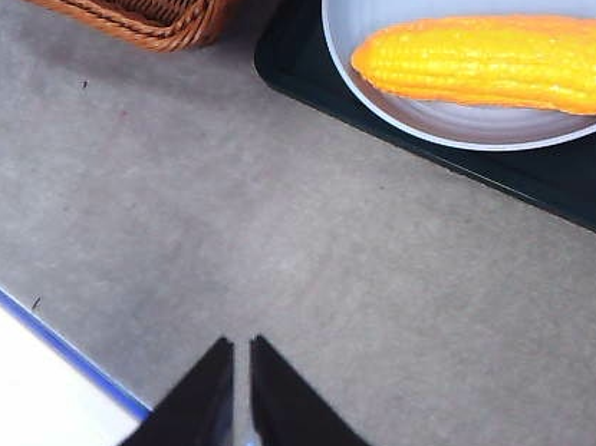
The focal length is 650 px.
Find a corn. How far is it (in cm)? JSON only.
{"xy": [540, 62], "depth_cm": 29.8}
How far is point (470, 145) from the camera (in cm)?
32.1
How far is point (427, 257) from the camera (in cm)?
33.7
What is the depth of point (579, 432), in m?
0.289
